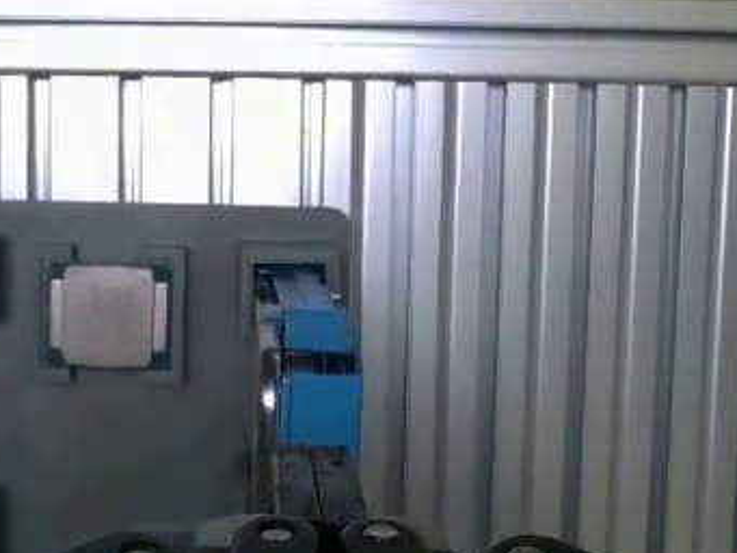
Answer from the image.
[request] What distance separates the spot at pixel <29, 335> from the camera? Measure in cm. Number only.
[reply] 35.2
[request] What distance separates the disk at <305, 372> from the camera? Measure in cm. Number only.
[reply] 21.9
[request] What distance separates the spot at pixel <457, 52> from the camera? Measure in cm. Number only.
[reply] 37.3
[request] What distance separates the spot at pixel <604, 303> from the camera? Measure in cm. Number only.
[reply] 39.8
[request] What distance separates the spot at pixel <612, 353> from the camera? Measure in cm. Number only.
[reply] 40.1
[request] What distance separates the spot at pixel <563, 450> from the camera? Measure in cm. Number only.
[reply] 40.4
